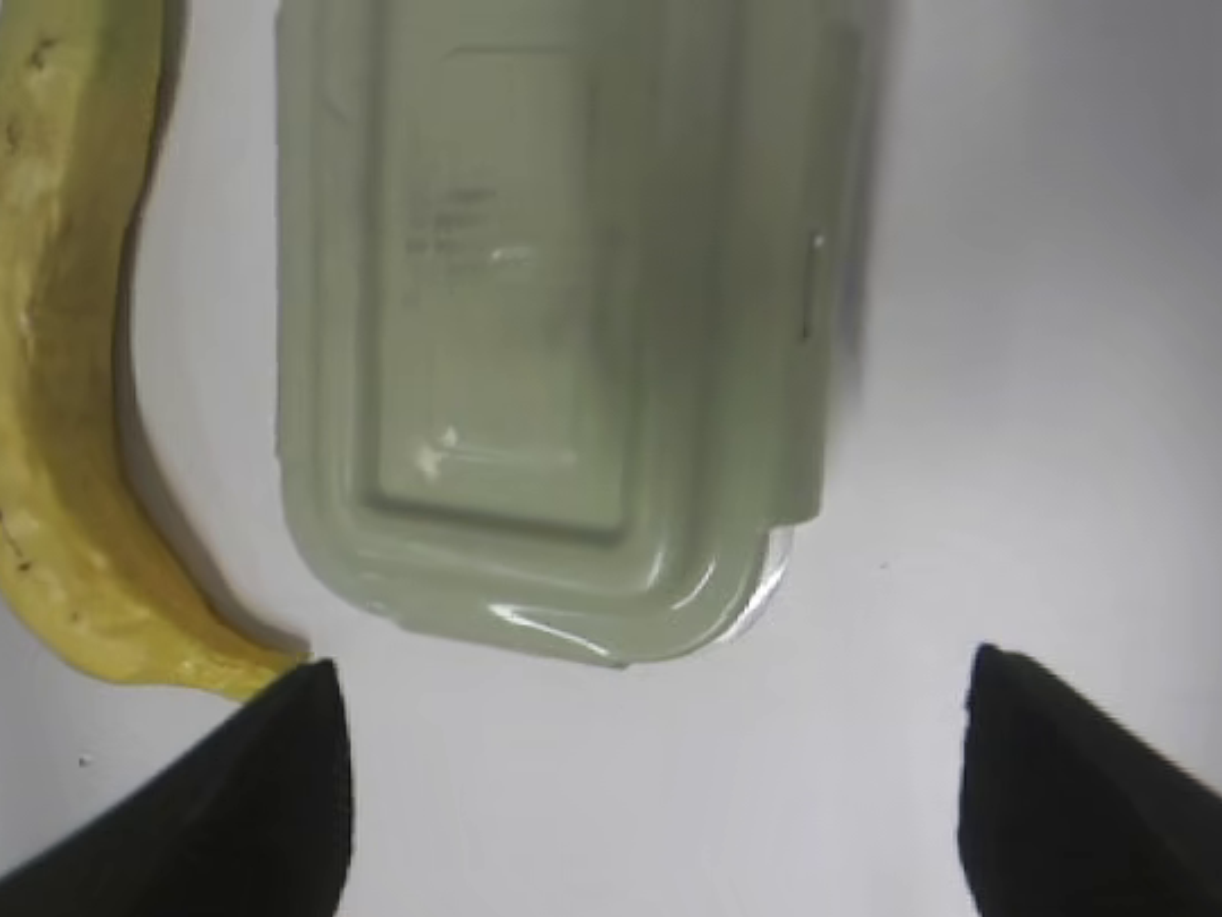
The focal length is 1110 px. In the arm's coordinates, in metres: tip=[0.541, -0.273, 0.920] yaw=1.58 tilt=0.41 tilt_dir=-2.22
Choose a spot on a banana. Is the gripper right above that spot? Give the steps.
Banana: pixel (48, 365)
Spot straight below the gripper: (835, 515)
Error right in the picture ≈ -0.188 m
Error up in the picture ≈ 0.030 m
Picture right, in the arm's axes = (cos(yaw), sin(yaw)) = (cos(1.58), sin(1.58)) = (-0.009, 1.000)
Picture up, in the arm's axes = (-sin(yaw), cos(yaw)) = (-1.000, -0.009)
Move = error right · picture right + error up · picture up = -0.188 · (-0.009, 1.000) + 0.030 · (-1.000, -0.009) = (-0.028, -0.188) m
Goal = tip + move = (0.541, -0.273) + (-0.028, -0.188) = (0.513, -0.461) m
Distance to move = √((-0.028)² + (-0.188)²) = 0.190 m
Lined up (within 0.02 m)? 0.190 ≥ 0.02, so no
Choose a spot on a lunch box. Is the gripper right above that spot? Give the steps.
Lunch box: pixel (571, 318)
Spot straight below the gripper: (835, 515)
Error right in the picture ≈ -0.037 m
Error up in the picture ≈ 0.043 m
Picture right, in the arm's axes = (cos(yaw), sin(yaw)) = (cos(1.58), sin(1.58)) = (-0.009, 1.000)
Picture up, in the arm's axes = (-sin(yaw), cos(yaw)) = (-1.000, -0.009)
Move = error right · picture right + error up · picture up = -0.037 · (-0.009, 1.000) + 0.043 · (-1.000, -0.009) = (-0.043, -0.037) m
Goal = tip + move = (0.541, -0.273) + (-0.043, -0.037) = (0.498, -0.310) m
Distance to move = √((-0.043)² + (-0.037)²) = 0.057 m
Lined up (within 0.02 m)? 0.057 ≥ 0.02, so no
